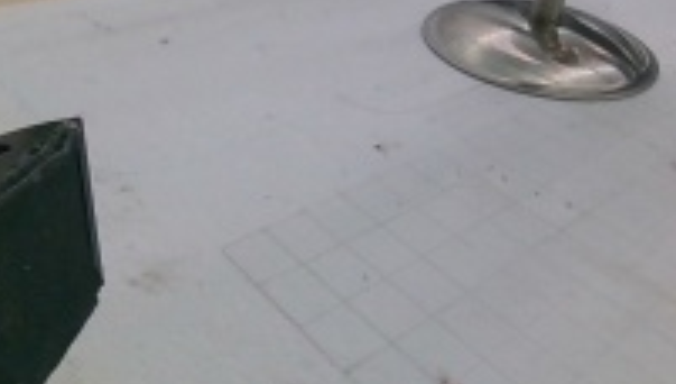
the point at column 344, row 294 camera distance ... 0.265 m
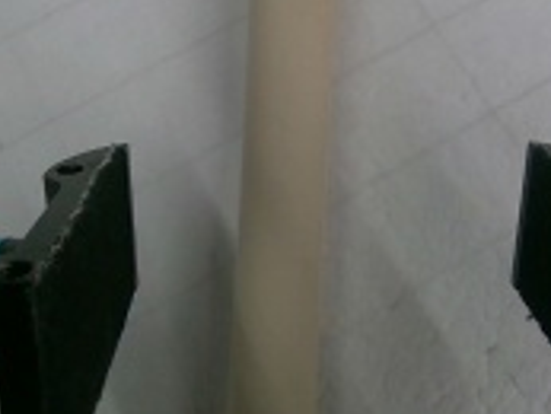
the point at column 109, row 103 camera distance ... 0.125 m
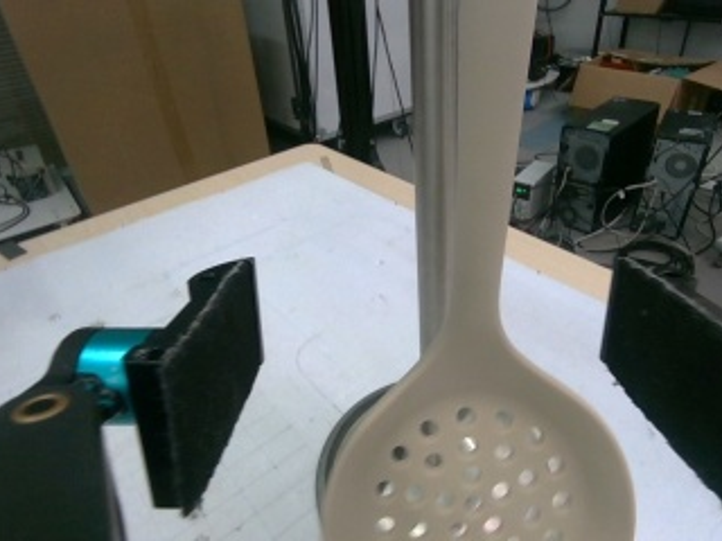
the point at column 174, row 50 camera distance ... 1.822 m
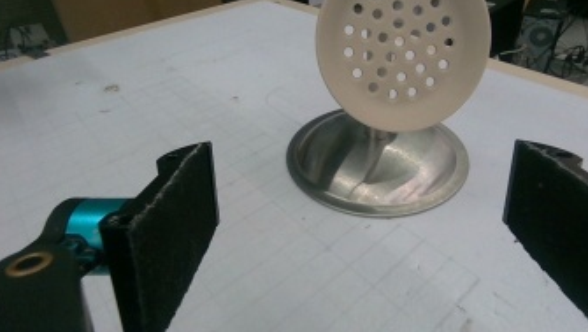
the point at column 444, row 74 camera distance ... 0.244 m
